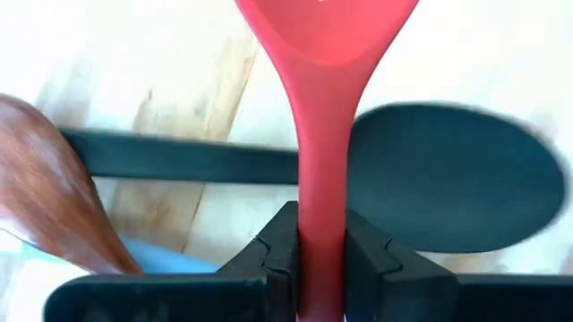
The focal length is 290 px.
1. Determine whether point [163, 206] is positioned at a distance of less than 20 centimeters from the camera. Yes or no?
Yes.
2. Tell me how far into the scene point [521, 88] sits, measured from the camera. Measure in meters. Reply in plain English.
The distance from the camera to point [521, 88] is 0.154 meters.
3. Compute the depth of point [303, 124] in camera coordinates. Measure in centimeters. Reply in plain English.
From where the picture was taken, point [303, 124] is about 7.0 centimeters away.
